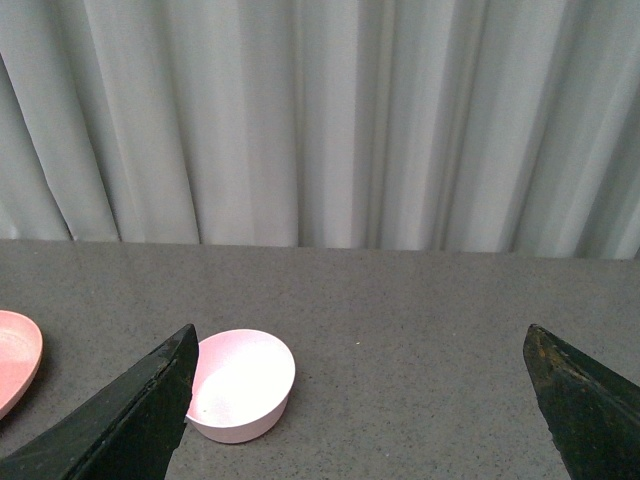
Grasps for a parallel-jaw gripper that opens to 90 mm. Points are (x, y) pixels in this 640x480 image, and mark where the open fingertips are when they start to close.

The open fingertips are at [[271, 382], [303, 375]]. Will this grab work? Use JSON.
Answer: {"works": true}

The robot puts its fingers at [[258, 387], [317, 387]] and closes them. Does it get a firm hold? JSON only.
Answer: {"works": true}

